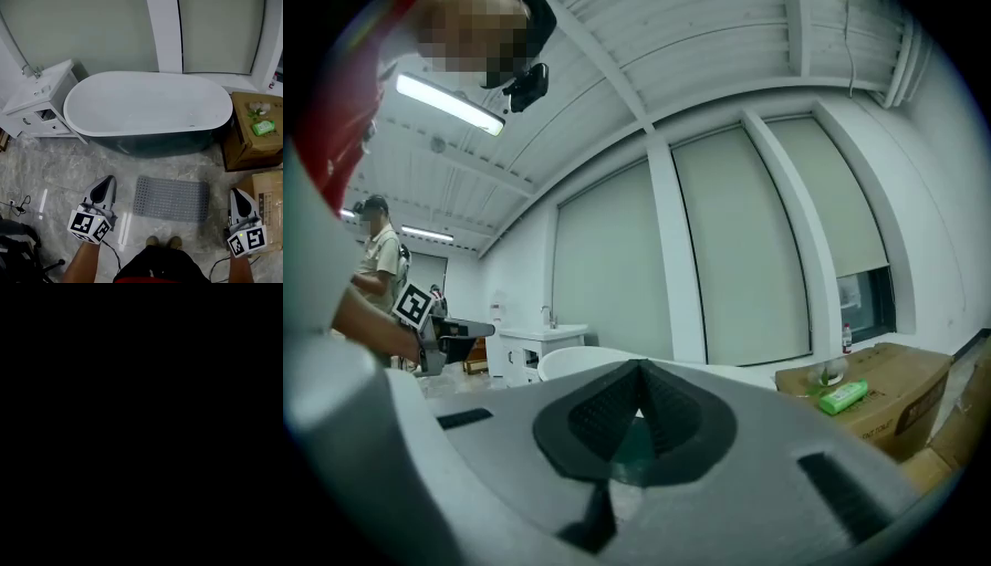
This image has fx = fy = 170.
- depth to pixel <613, 137>: 1.4 m.
- farther from camera (pixel <701, 288> vs pixel <484, 277>): Pixel <484, 277>.
- pixel <643, 140> depth from viewpoint: 1.4 m.
- more distant: pixel <727, 248> or pixel <532, 144>: Pixel <532, 144>.
- distance pixel <613, 137> to pixel <643, 140>: 0.3 m.
- distance camera to pixel <499, 301>: 2.2 m.
